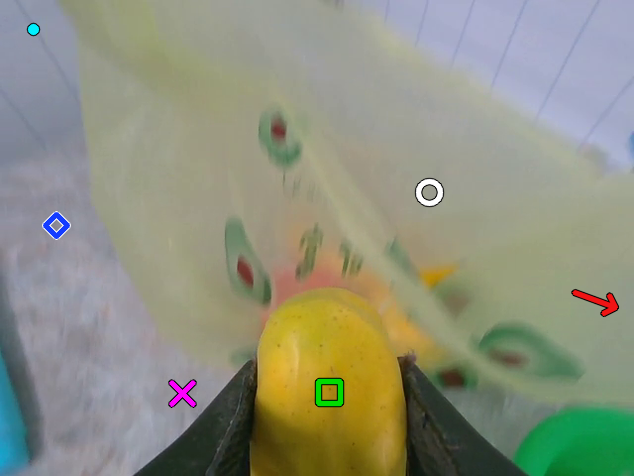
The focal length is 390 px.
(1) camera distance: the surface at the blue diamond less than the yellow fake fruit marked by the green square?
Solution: no
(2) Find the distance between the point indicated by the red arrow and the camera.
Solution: 14.2 inches
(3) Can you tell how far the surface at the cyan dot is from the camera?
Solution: 17.9 inches
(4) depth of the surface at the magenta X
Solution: 12.7 inches
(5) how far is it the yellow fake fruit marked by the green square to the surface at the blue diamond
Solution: 18.0 inches
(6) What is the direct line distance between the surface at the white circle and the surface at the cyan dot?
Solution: 19.9 inches
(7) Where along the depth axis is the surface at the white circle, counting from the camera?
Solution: 17.6 inches
